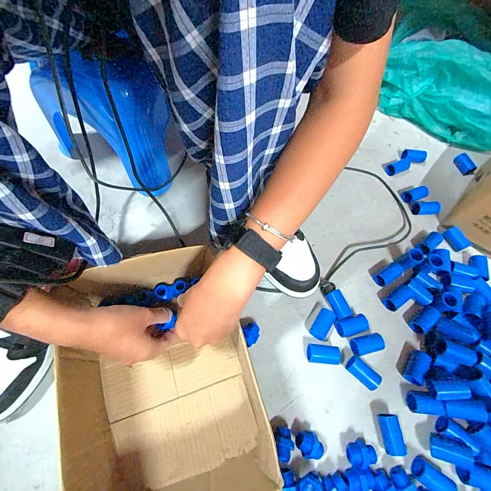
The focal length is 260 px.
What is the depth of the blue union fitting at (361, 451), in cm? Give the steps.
Opposite edges: (346, 454), (376, 454)
True size ≈ 4.0 cm
Size in pixels = 376 - 346 = 30 px
Distance from the camera = focal length × true size / size in pixels = 260 × 4.0 / 30 = 34.7 cm
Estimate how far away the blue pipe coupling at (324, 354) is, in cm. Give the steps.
Opposite edges: (306, 352), (342, 356)
True size ≈ 5.5 cm
Size in pixels = √((342 - 306)² + (356 - 352)²) = 36 px
Distance from the camera = focal length × true size / size in pixels = 260 × 5.5 / 36 = 39.7 cm
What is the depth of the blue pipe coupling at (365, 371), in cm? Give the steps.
Opposite edges: (348, 359), (379, 386)
True size ≈ 6.1 cm
Size in pixels = √((379 - 348)² + (386 - 359)²) = 41 px
Distance from the camera = focal length × true size / size in pixels = 260 × 6.1 / 41 = 38.7 cm
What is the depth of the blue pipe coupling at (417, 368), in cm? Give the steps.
Opposite edges: (424, 352), (410, 383)
True size ≈ 5.2 cm
Size in pixels = √((424 - 410)² + (383 - 352)²) = 34 px
Distance from the camera = focal length × true size / size in pixels = 260 × 5.2 / 34 = 39.8 cm
